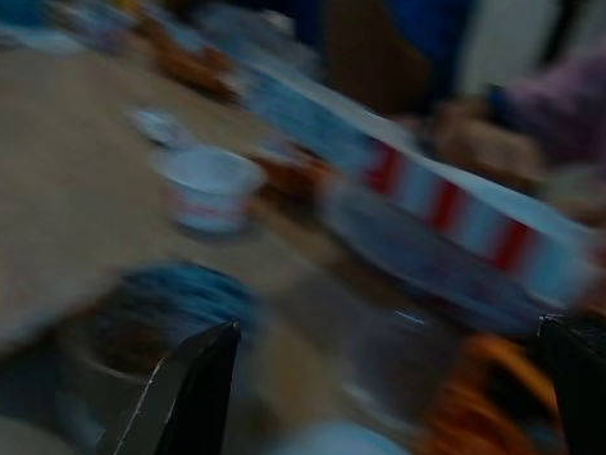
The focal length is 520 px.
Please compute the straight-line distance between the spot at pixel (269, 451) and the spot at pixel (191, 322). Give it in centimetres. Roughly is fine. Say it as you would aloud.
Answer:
Seven centimetres.
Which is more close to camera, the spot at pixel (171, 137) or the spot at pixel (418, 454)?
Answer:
The spot at pixel (418, 454).
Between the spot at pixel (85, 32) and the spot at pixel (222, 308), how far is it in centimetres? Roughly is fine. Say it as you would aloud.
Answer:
Sixty-one centimetres.
